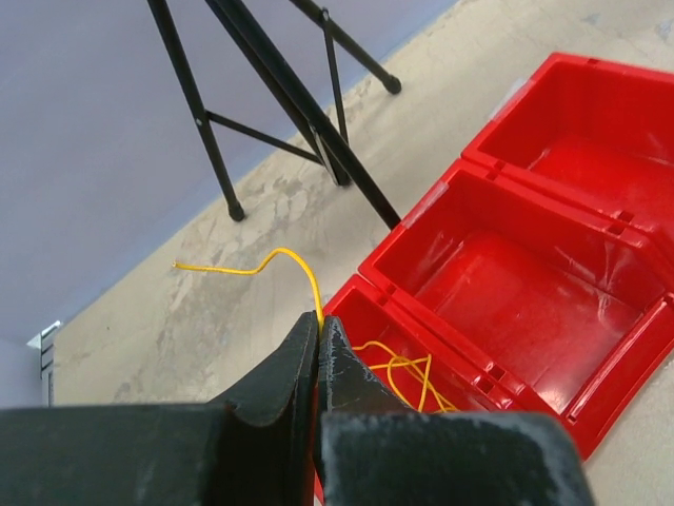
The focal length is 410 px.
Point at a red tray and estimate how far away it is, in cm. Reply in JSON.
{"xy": [549, 297], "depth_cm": 31.4}
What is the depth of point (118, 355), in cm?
50.1
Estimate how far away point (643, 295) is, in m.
0.263
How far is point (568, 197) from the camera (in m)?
0.263
